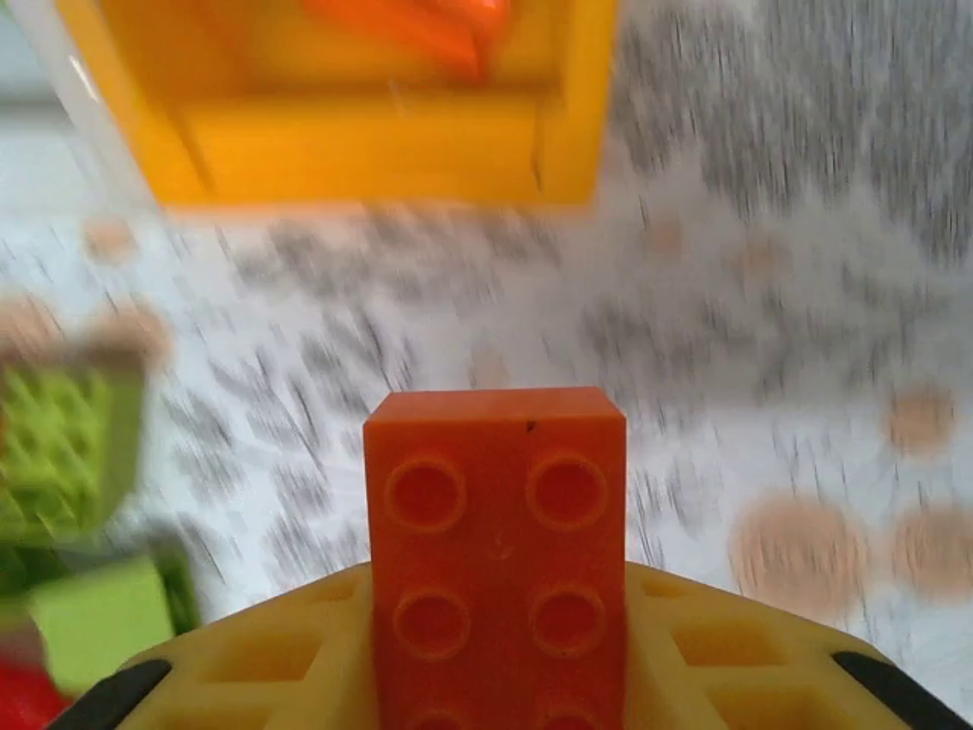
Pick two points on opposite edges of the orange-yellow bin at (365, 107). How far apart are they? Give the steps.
True span ≈ 12.0 cm
Edge pixels: (104, 105), (605, 105)
Apparent span = 605 - 104 = 501 px
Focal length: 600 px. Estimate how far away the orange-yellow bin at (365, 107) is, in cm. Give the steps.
Depth = focal length * true span / apparent span = 600 * 12.0 / 501 = 14.4 cm
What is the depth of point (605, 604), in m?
0.073
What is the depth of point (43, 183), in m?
0.199
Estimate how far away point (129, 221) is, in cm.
19.6
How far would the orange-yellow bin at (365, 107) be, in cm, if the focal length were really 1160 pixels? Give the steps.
Depth = focal length * true span / apparent span = 1160 * 12.0 / 501 = 27.8 cm
